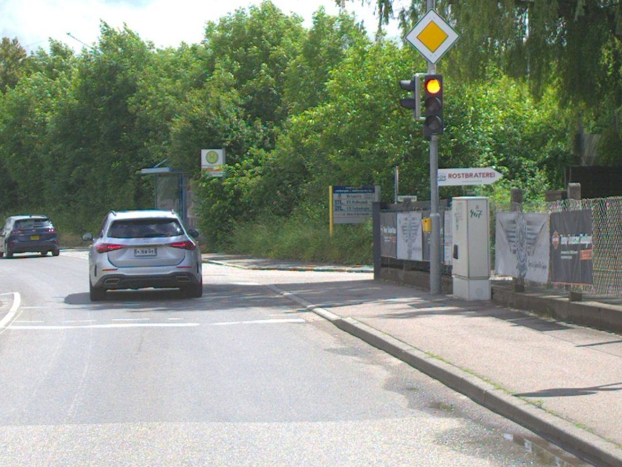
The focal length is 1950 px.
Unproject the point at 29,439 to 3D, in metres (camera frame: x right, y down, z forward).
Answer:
(-1.83, 1.32, 12.62)

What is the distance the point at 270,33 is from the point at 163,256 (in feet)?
129

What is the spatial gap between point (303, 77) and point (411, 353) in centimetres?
4821

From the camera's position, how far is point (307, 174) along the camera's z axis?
208 feet

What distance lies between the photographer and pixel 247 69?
68.2m

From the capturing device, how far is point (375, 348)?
804 inches

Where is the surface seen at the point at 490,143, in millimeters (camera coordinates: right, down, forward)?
(5110, -2542, 55742)

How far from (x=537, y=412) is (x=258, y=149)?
172ft

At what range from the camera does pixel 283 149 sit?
2605 inches

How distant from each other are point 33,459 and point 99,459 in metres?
0.39

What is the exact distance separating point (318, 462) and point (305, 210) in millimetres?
50568

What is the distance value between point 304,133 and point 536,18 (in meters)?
27.8

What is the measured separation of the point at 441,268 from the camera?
30.6 meters

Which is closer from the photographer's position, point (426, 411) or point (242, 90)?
point (426, 411)

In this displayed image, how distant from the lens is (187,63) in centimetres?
7580

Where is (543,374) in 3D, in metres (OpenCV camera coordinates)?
(1.87, 1.13, 15.82)

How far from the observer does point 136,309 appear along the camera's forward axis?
28979 mm

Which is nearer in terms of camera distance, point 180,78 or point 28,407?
point 28,407

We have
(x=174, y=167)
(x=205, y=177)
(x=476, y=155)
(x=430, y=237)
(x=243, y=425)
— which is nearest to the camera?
(x=243, y=425)

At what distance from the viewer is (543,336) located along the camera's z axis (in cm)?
1981

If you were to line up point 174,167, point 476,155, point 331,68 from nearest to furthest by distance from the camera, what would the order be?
point 476,155 → point 331,68 → point 174,167

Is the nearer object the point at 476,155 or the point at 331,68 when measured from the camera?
the point at 476,155

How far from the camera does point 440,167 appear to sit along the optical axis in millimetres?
55308
